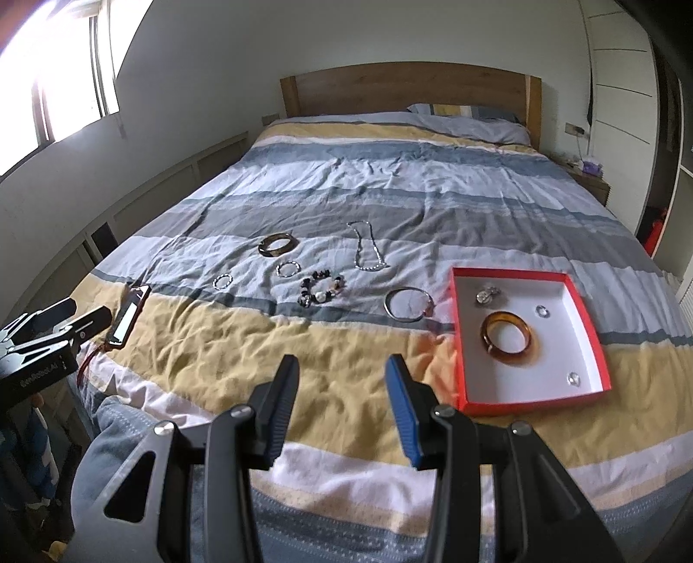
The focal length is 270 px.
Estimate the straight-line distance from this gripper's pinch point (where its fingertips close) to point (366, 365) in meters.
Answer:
0.182

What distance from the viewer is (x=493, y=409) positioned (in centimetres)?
21.5

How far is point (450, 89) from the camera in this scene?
4.104 feet

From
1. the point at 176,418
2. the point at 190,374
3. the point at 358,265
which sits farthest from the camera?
the point at 358,265

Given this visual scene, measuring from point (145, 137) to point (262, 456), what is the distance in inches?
71.03

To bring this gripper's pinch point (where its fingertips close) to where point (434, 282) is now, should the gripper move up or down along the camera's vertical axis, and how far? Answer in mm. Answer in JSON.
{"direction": "up", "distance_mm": 51}

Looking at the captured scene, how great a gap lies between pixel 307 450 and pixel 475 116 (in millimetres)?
1826

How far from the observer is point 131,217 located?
3.746 feet

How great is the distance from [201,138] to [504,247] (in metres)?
1.983

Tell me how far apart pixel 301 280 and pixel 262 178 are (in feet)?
2.201

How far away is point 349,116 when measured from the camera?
138.5cm

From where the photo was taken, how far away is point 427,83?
1.280 m

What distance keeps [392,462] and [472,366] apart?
14.6cm

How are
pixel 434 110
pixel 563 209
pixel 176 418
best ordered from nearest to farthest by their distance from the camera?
pixel 176 418, pixel 563 209, pixel 434 110

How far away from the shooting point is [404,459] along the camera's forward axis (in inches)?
8.49

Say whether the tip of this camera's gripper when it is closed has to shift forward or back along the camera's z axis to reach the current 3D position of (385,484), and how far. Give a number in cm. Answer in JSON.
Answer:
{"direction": "forward", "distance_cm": 6.8}

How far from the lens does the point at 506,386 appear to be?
0.828ft

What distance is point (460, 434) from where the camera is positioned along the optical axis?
66mm

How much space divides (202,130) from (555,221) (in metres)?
2.087

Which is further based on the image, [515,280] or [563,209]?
[563,209]

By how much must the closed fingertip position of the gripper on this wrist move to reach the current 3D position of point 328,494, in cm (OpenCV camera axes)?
(-1.3, 14.8, 6.1)

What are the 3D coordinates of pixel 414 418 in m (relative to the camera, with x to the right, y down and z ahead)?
(0.023, 0.041, 0.077)

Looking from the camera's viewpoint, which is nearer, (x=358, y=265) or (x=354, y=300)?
(x=354, y=300)

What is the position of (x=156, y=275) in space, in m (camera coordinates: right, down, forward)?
(-0.436, -0.039, 0.511)

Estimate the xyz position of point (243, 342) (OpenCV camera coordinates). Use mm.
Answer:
(-139, 72, 350)

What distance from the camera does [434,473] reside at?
7.78 inches
